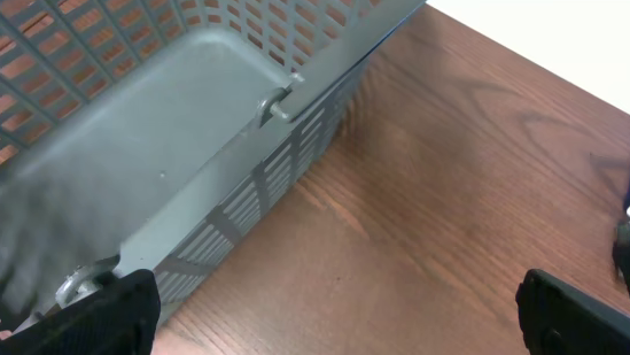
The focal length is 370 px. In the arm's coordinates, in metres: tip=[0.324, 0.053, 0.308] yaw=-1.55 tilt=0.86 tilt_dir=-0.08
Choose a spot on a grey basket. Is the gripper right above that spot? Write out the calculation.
Grey basket: at (209, 45)
Where the gripper would land: (299, 312)
Error right in the picture ≈ -0.127 m
Error up in the picture ≈ 0.311 m
Picture right, in the arm's axes = (cos(yaw), sin(yaw)) = (cos(-1.55), sin(-1.55)) = (0.021, -1.000)
Picture up, in the arm's axes = (-sin(yaw), cos(yaw)) = (1.000, 0.021)
Move = error right × picture right + error up × picture up = -0.127 × (0.021, -1.000) + 0.311 × (1.000, 0.021) = (0.308, 0.134) m
Goal = tip + move = (0.324, 0.053) + (0.308, 0.134) = (0.632, 0.187) m
Length of the move = √(0.308² + 0.134²) = 0.336 m
Lined up (within 0.02 m)? 0.336 ≥ 0.02, so no
